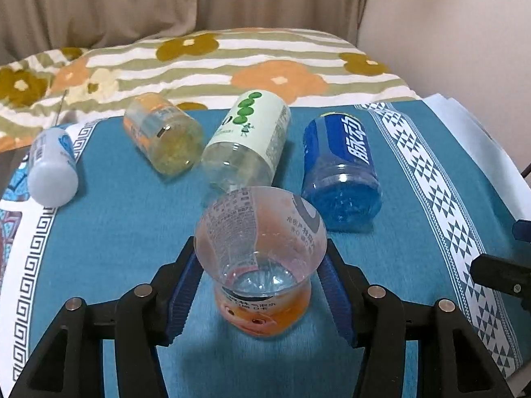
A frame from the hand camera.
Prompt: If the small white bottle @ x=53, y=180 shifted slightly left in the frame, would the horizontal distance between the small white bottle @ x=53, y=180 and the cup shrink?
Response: no

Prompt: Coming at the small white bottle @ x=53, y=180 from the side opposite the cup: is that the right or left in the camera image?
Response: left

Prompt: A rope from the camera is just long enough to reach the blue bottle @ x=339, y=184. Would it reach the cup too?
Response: yes

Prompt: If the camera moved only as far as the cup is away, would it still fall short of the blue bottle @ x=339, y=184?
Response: yes

